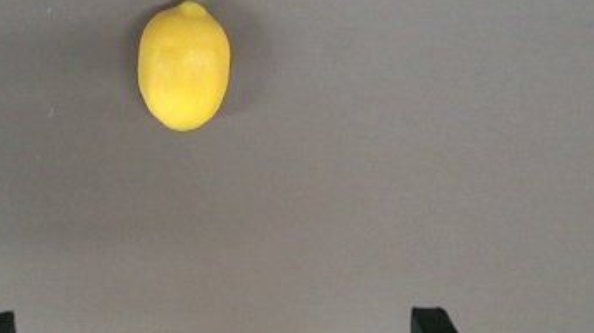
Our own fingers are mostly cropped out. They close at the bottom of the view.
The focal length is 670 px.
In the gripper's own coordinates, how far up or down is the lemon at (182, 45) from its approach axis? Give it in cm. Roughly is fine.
Up: 5 centimetres.
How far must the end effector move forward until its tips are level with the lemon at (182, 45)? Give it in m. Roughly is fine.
0.29 metres.
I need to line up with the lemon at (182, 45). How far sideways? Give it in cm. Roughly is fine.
Left: 4 centimetres.
